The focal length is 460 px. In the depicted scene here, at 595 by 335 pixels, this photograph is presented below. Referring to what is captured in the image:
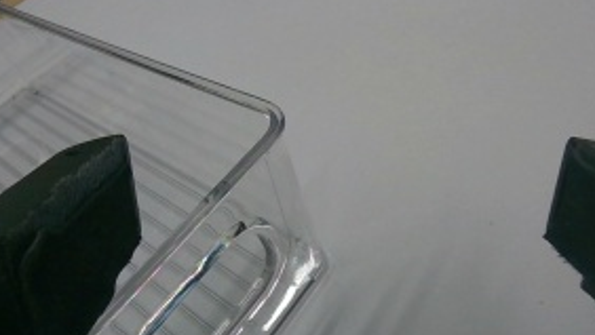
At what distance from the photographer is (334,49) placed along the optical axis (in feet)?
0.84

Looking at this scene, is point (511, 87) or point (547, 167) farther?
point (511, 87)

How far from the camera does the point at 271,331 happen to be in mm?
155

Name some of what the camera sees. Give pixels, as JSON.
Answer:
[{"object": "clear plastic tray", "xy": [176, 218]}]

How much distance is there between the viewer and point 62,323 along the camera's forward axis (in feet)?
0.23

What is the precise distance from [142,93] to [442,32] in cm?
17.3

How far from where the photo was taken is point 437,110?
0.21m

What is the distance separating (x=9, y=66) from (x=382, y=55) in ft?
0.89

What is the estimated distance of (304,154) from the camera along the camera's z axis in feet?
0.68

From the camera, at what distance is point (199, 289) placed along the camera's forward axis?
0.571 ft

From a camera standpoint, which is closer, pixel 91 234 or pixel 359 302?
pixel 91 234

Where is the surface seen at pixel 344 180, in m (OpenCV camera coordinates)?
(0.020, 0.005, 0.194)

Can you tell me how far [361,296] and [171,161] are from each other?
0.389ft

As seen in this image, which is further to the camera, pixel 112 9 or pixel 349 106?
pixel 112 9

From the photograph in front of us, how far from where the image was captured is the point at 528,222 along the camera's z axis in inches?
6.32

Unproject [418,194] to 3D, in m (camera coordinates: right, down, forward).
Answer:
(0.048, 0.011, 0.179)

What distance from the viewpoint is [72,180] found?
0.250 ft

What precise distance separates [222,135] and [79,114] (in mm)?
102
